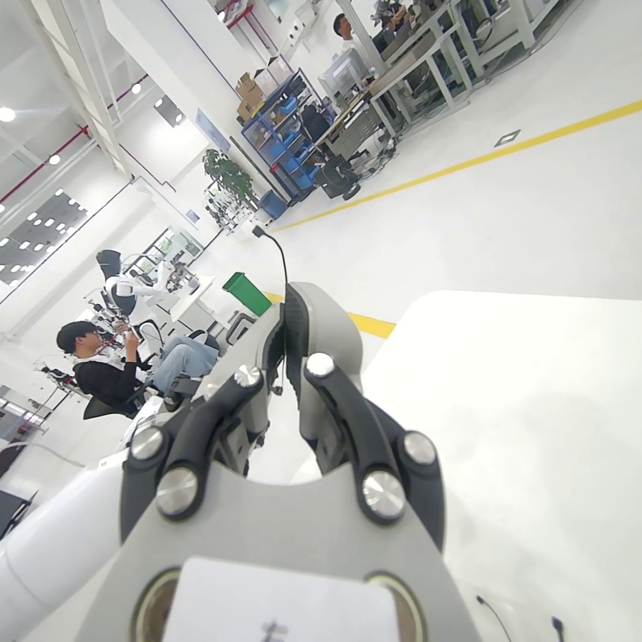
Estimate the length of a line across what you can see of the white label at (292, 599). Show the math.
Real span ≈ 3.6 cm
Edges: (174, 599), (393, 599)
Apparent span = 393 − 174 = 219 px
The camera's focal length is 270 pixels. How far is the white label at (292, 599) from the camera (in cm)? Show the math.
Depth = focal length × real span ÷ apparent span = 270 × 3.6 ÷ 219 = 4.4 cm
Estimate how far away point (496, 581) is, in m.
0.22
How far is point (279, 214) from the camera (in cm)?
505.4
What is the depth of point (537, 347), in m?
0.32
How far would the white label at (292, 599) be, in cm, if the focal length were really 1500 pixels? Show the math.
Depth = focal length × real span ÷ apparent span = 1500 × 3.6 ÷ 219 = 24.7 cm
